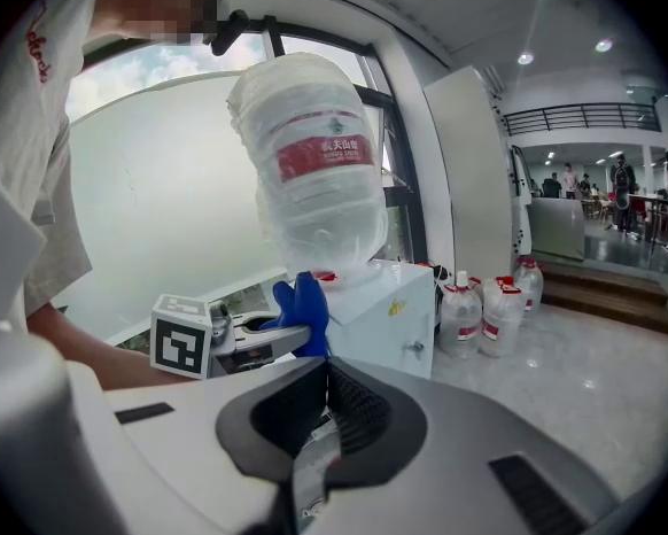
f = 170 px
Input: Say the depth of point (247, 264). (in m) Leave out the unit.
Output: 0.815
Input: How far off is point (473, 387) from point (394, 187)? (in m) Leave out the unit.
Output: 1.413
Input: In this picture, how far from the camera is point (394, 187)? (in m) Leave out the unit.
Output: 1.182
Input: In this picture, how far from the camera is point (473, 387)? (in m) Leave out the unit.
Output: 0.724
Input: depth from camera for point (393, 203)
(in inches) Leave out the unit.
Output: 47.5
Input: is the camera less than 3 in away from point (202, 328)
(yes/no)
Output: No
